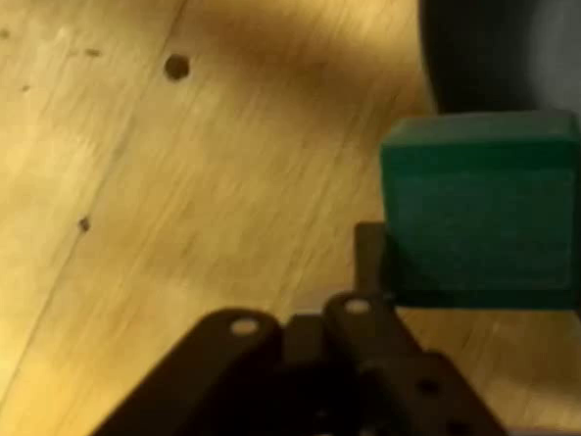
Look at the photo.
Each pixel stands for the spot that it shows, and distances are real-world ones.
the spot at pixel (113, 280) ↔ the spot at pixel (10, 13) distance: 0.12 m
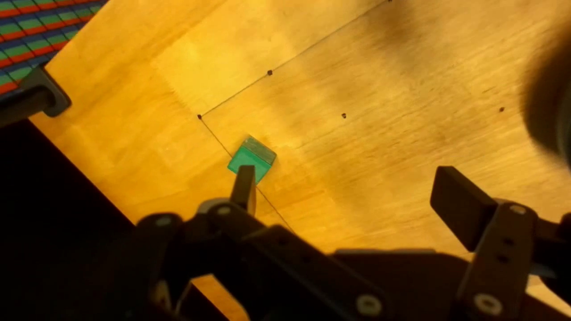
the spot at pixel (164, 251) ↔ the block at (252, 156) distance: 0.27 m
